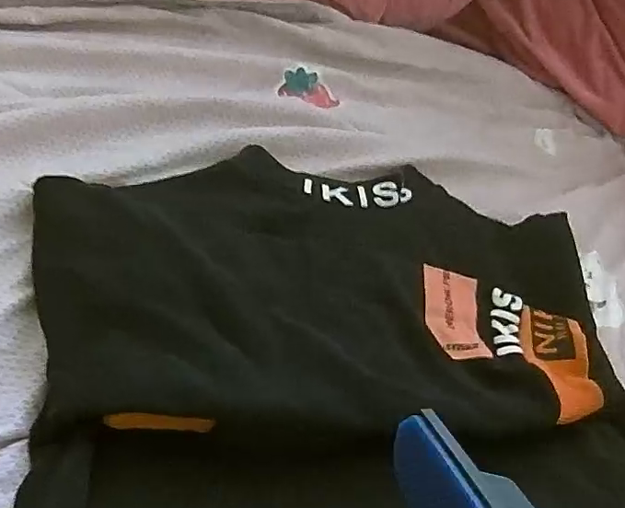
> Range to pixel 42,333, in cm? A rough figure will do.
25 centimetres, roughly.
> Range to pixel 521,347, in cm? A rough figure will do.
34 centimetres, roughly.
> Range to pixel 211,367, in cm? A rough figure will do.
24 centimetres, roughly.
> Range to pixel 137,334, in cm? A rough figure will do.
25 centimetres, roughly.
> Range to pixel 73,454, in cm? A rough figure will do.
20 centimetres, roughly.
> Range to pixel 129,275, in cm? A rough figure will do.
27 centimetres, roughly.
